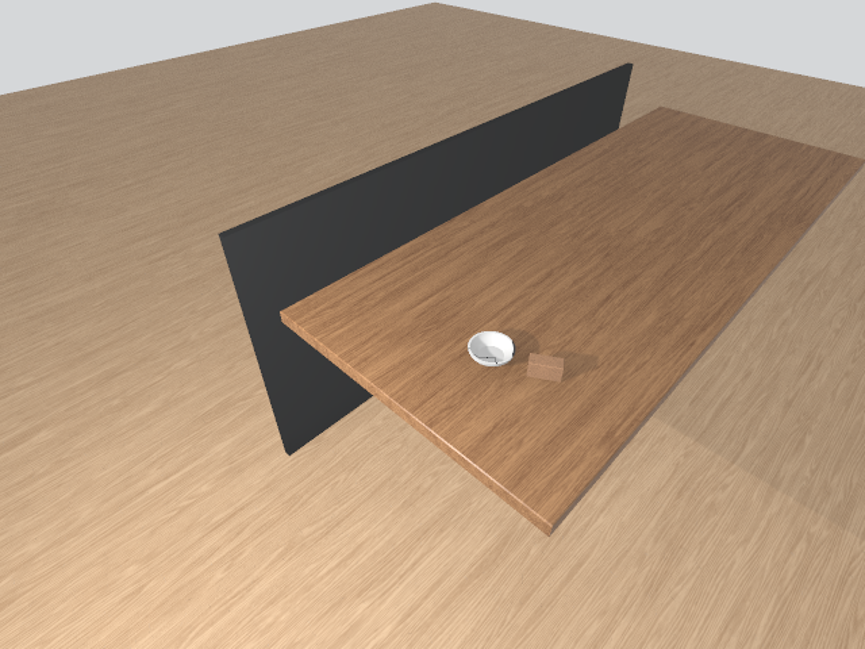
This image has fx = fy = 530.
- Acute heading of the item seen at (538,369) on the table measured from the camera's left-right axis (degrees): 14
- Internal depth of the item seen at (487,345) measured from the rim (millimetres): 19
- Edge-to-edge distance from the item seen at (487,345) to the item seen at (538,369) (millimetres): 24
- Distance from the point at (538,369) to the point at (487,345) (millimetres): 108
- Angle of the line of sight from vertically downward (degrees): 49
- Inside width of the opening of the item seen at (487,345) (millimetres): 74
